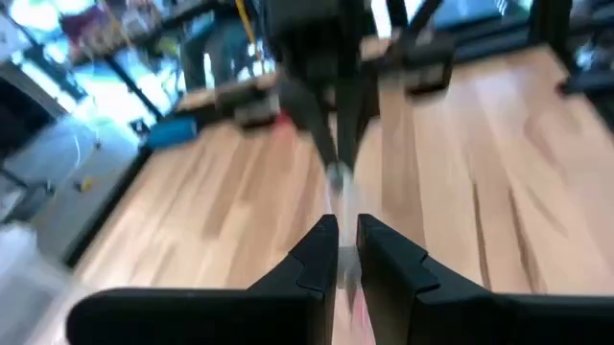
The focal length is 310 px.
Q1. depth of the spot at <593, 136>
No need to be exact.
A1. 32 centimeters.

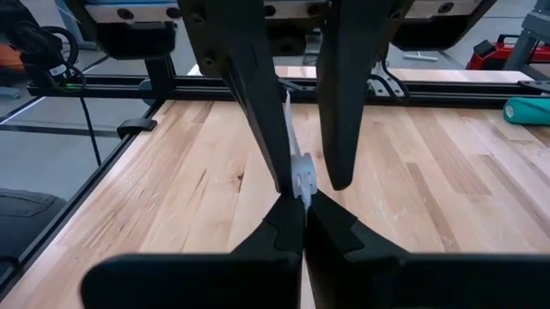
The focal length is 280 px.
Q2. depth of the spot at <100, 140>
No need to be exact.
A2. 176 centimeters.

